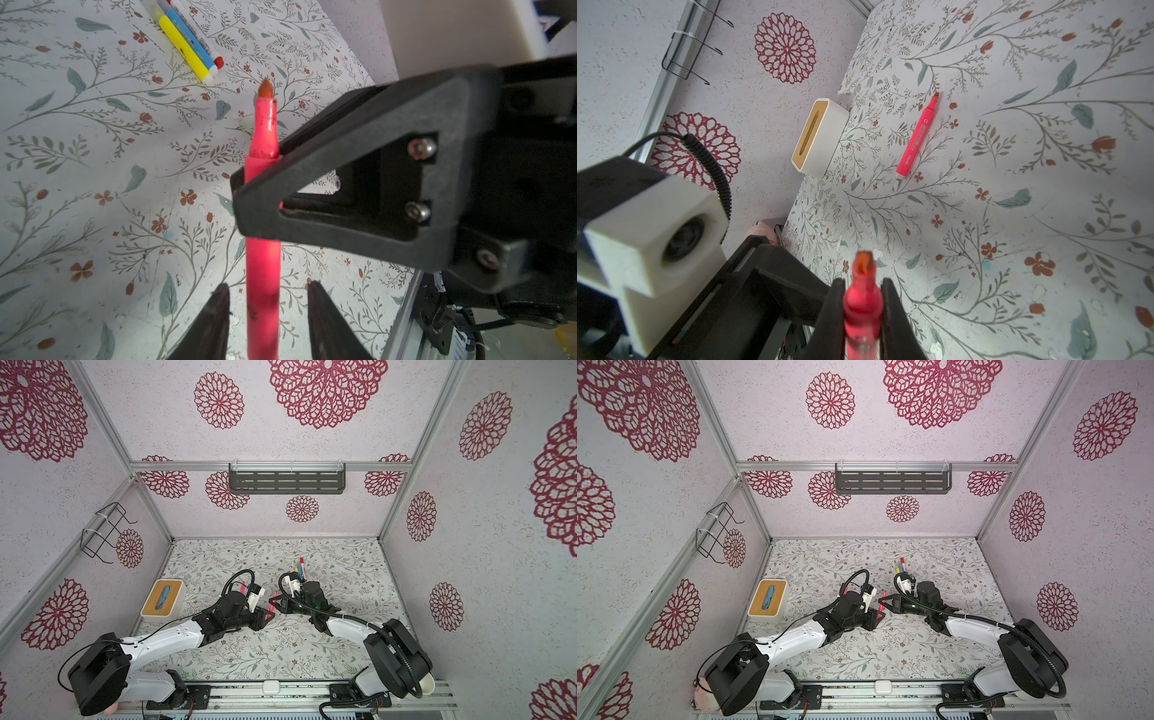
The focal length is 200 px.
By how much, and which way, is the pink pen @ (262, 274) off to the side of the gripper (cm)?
0.3 cm left
